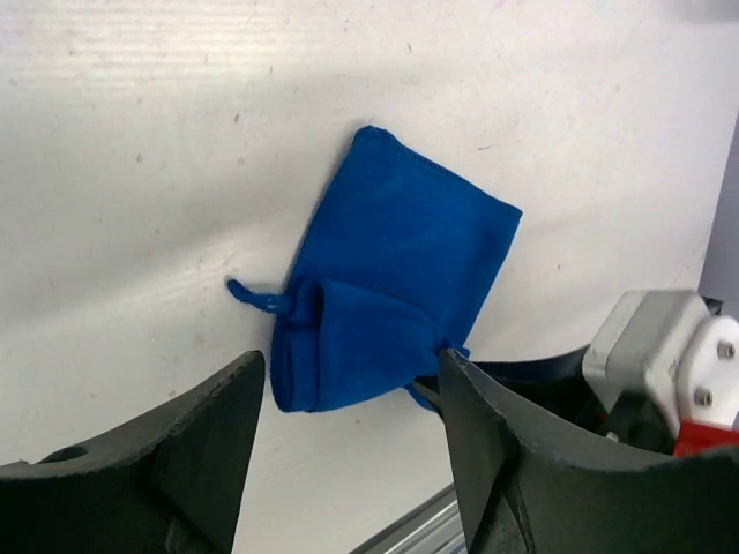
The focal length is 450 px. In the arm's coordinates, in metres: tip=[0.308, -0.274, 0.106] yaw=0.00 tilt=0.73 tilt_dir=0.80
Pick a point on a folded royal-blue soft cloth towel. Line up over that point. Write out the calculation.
Folded royal-blue soft cloth towel: pixel (398, 260)
Where the gripper would land: (255, 274)
Gap right in the image: about 0.087 m
Gap up in the image: about -0.006 m (measured parallel to the ground, though from here the point appears above the landing spot)
Image right, in the arm's axes = (cos(yaw), sin(yaw)) = (cos(0.00), sin(0.00)) = (1.000, 0.000)
Image up, in the arm's axes = (-sin(yaw), cos(yaw)) = (0.000, 1.000)
Move = gap right * image right + gap up * image up = 0.087 * (1.000, 0.000) + (-0.006) * (0.000, 1.000) = (0.087, -0.006) m
New position = tip + move = (0.308, -0.274) + (0.087, -0.006) = (0.395, -0.280) m
Distance to move = sqrt(0.087^2 + (-0.006)^2) = 0.087 m
Lined up to begin with (within 0.02 m)? 0.087 >= 0.02, so no
